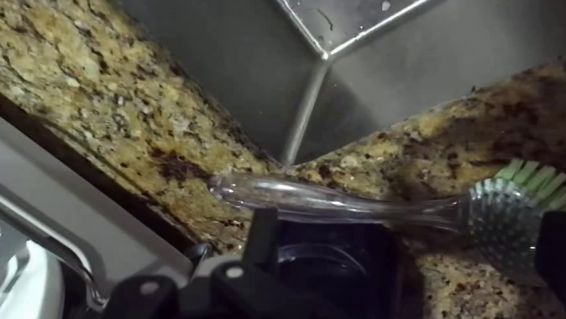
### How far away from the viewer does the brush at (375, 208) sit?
Roughly 26.7 centimetres.

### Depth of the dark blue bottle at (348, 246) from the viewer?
About 28.6 centimetres from the camera.

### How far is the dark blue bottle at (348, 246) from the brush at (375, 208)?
Somewhere around 3.4 centimetres.

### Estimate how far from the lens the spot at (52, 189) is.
Estimated at 30.0 centimetres.

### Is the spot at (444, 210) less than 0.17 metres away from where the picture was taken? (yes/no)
No.

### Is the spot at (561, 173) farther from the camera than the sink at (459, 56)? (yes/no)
No.

